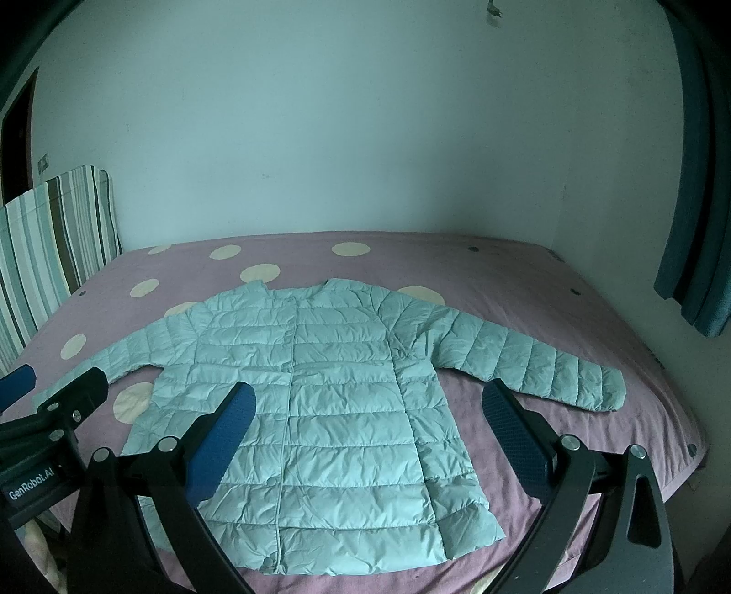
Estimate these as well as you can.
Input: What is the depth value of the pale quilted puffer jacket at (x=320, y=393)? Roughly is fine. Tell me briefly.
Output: Around 36 centimetres.
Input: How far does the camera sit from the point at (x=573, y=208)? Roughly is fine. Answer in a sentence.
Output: The camera is 80 centimetres from the point at (x=573, y=208).
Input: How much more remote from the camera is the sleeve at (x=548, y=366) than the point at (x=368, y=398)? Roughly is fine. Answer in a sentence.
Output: That's about 6 centimetres.
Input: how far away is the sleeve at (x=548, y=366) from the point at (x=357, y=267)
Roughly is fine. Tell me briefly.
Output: Estimated: 50 centimetres.
